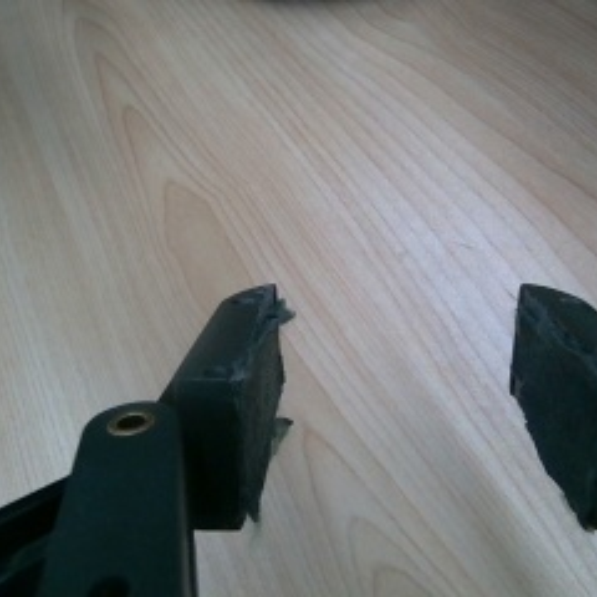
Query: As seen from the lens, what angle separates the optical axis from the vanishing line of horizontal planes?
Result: approximately 59 degrees
